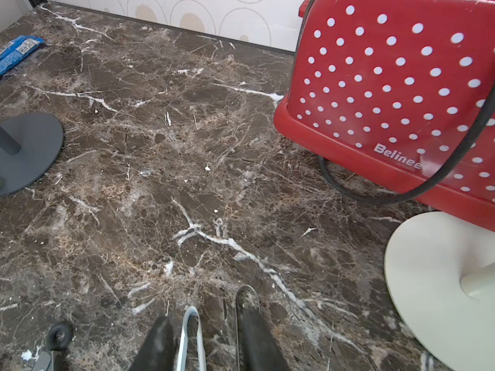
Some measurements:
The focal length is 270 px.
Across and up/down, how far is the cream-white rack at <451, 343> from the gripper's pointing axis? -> 20.0 centimeters right and 13.0 centimeters down
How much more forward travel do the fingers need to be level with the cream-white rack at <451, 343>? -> 8.0 centimeters
